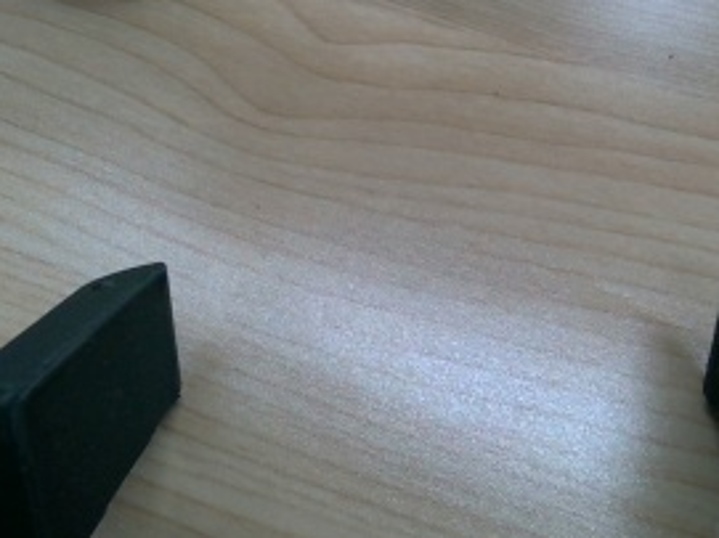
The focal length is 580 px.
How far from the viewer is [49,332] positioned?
68 mm

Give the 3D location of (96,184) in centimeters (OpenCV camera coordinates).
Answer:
(-5.4, -1.8, 12.1)

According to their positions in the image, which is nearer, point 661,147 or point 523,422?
point 523,422

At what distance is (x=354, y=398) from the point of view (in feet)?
0.324

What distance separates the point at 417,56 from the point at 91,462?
10.6cm

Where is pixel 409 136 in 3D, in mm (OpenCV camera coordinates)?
(11, -28, 122)

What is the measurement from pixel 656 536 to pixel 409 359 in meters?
0.047

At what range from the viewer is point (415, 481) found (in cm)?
9.2

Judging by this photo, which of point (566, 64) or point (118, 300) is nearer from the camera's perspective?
point (118, 300)

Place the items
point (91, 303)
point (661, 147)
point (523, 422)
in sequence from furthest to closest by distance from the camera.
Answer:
point (661, 147)
point (523, 422)
point (91, 303)

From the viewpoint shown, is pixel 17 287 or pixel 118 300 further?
pixel 17 287

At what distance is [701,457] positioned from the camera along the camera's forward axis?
0.300ft

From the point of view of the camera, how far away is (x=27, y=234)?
116 millimetres

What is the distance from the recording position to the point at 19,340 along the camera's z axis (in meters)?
0.066

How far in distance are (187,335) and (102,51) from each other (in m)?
0.077

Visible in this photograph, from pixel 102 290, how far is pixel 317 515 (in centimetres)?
4.7

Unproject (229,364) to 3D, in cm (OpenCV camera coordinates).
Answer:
(-2.3, 1.7, 10.3)

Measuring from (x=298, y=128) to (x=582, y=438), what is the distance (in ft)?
0.271

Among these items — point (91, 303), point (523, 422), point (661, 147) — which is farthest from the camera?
point (661, 147)

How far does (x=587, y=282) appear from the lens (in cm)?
10.6

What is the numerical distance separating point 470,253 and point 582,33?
0.219ft

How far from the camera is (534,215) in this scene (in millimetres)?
113

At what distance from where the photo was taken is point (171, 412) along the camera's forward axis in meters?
0.099
